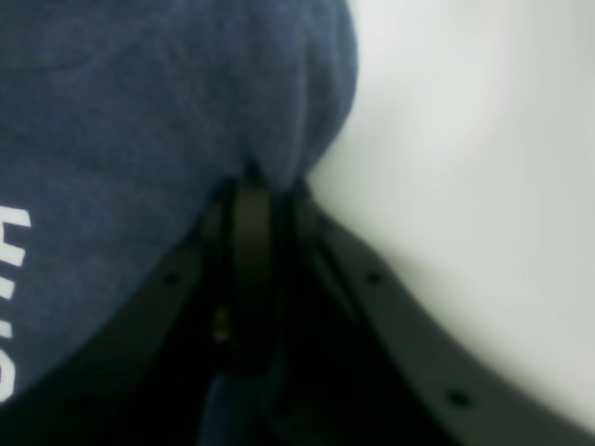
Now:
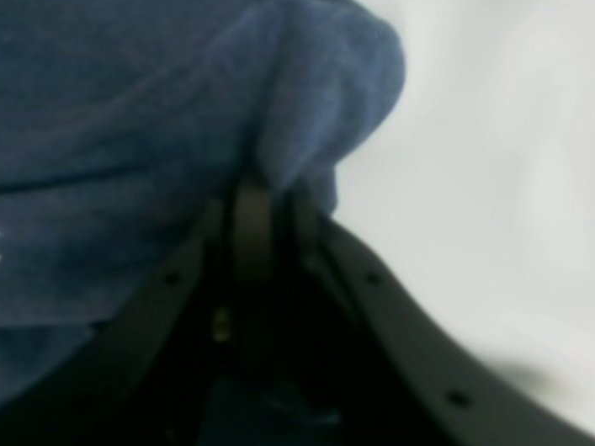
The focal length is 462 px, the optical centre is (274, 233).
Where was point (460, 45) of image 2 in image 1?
[517, 130]
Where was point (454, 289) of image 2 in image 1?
out of view
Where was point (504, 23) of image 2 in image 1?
[575, 93]
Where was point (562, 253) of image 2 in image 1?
out of view
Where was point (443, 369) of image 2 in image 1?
on the gripper
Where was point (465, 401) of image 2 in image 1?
on the gripper
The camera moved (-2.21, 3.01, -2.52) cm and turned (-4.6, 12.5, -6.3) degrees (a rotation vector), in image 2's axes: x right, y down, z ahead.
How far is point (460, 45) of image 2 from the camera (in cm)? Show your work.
Match in image 1: (517, 130)
Lens distortion: small
Corrected for the turn = (517, 130) rotated by (4.6, -12.5, 6.3) degrees = (414, 121)
Shift in y = 121 - 45 = 76 px
Pixels from centre = 121 - 233 = -112 px
Depth = (focal length * move down - pixels from centre * move ahead) / shift = (462 * 3.01 - (-112) * (-2.52)) / 76 = (1390.62 - 282.24) / 76 = 1108.38 / 76 = 14.6 cm
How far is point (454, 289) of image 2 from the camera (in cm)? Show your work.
Match in image 1: out of view, so can't triangulate
Depth by eye ≈ 14.1 cm
